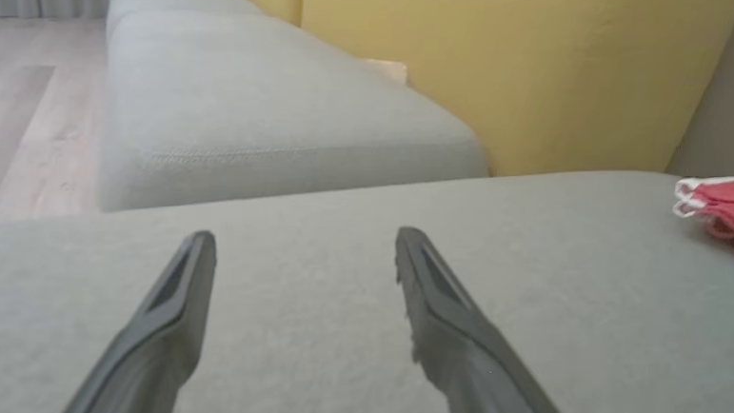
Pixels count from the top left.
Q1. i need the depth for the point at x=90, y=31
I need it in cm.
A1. Somewhere near 266.0 cm.

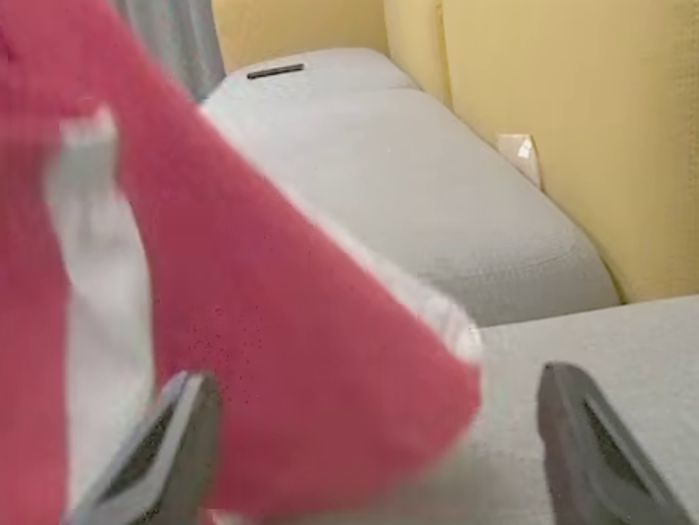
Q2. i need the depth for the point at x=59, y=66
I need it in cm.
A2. Somewhere near 19.7 cm.

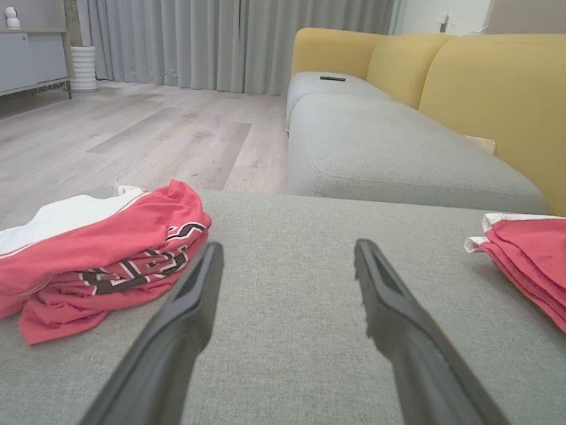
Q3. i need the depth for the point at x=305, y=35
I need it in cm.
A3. Somewhere near 278.8 cm.

